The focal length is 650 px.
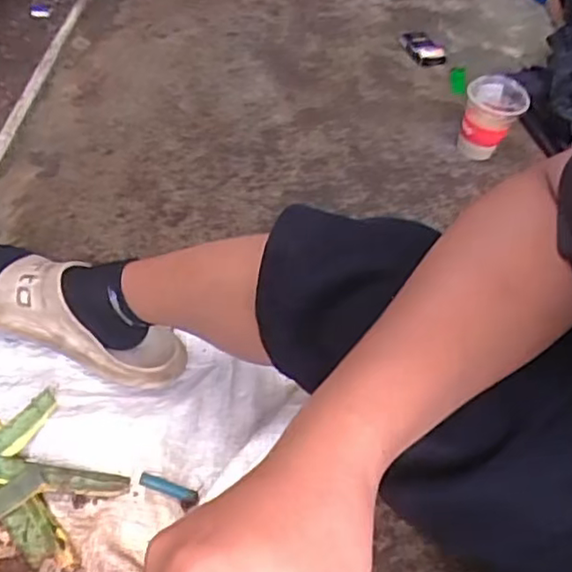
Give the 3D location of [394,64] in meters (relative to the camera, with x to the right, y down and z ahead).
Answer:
(0.215, -0.446, 1.320)

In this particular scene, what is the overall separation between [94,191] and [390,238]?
2.064ft

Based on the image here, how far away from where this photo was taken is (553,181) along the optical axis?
39.0cm

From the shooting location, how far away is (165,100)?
113.1cm

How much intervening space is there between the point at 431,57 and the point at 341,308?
1.059 metres

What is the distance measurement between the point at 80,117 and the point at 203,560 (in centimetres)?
97.3

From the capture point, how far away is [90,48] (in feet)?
3.706

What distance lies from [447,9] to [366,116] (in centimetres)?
55.3

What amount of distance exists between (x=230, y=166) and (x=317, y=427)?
2.614 feet

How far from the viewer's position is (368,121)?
1.167m

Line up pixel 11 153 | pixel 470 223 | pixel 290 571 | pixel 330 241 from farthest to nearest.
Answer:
pixel 11 153 → pixel 330 241 → pixel 470 223 → pixel 290 571

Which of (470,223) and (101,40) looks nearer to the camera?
(470,223)

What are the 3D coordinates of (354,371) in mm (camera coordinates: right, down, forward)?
(31, 40, 308)

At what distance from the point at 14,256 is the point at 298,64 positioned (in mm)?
725

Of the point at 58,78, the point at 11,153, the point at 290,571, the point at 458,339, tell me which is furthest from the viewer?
the point at 58,78

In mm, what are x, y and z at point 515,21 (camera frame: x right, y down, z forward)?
(507, -592, 1492)

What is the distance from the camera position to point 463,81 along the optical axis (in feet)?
4.238

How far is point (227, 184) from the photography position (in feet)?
3.278

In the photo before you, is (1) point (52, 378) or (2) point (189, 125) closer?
(1) point (52, 378)

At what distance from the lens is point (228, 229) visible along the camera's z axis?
0.938 meters

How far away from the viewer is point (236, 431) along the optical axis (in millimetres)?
728

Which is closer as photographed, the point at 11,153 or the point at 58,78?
the point at 11,153

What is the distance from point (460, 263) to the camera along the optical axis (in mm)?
365
